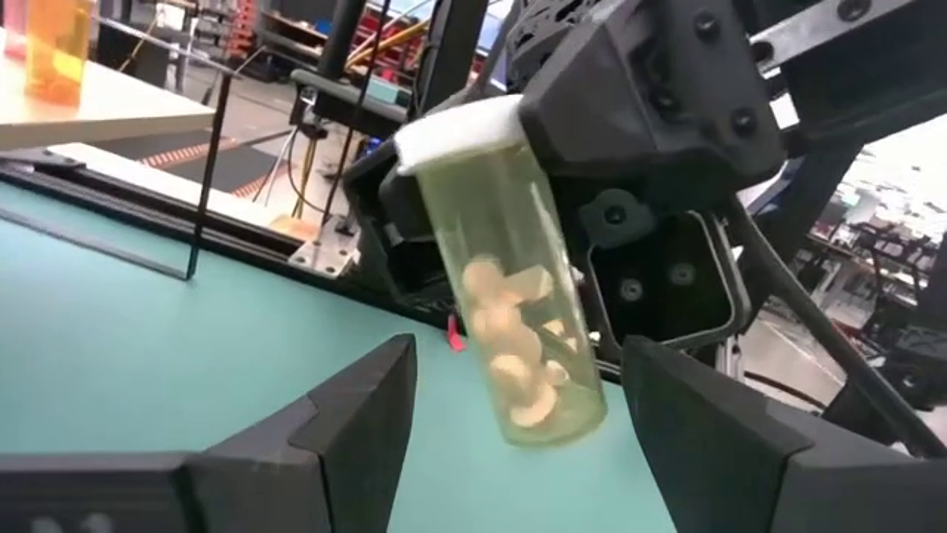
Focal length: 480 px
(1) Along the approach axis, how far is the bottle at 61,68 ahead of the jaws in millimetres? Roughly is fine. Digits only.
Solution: 168
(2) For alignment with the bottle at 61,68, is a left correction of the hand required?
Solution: Yep.
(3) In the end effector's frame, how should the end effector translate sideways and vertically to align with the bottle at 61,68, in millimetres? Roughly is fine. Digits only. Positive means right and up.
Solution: -226, 70
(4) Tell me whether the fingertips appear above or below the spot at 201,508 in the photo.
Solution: Above.
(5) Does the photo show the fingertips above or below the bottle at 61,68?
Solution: Below.
